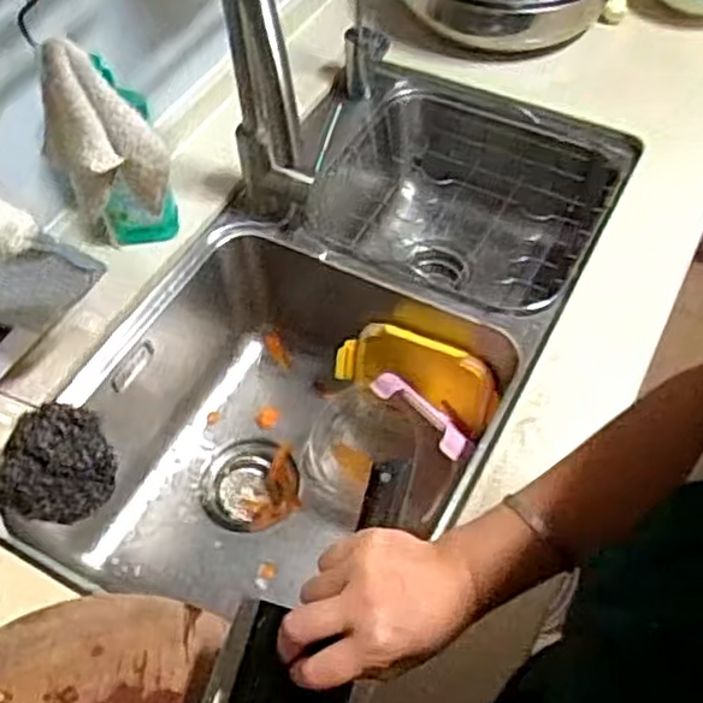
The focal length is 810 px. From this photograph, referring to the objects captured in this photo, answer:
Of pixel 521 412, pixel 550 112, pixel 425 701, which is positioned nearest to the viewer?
pixel 425 701

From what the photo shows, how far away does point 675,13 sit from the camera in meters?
1.029

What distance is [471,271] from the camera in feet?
3.326

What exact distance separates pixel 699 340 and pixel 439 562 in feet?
4.013

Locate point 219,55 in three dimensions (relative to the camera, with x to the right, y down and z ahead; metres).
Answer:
(-0.140, -0.314, 0.857)

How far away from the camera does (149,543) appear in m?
0.877

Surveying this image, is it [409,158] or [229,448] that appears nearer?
[229,448]

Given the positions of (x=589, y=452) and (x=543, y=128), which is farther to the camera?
(x=543, y=128)

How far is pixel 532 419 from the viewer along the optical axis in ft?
2.390

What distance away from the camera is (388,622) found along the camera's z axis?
0.466 metres

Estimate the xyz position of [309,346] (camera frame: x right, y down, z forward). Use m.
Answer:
(-0.051, -0.007, 1.006)

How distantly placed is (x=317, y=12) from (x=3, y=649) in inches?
32.68

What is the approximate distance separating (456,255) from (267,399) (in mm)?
317

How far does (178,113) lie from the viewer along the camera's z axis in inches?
34.23

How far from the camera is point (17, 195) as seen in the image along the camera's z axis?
78.9 cm

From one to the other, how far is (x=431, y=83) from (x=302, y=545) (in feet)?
1.876

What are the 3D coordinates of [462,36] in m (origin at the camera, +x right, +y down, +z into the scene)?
(0.138, -0.389, 0.993)

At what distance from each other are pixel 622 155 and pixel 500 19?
0.711ft

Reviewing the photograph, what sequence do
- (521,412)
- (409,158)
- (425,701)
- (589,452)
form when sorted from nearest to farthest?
(589,452), (425,701), (521,412), (409,158)

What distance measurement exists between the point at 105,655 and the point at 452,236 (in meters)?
0.678

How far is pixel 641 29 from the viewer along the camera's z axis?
1.019 metres

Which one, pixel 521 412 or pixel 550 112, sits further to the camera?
pixel 550 112

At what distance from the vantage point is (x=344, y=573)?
48.9cm
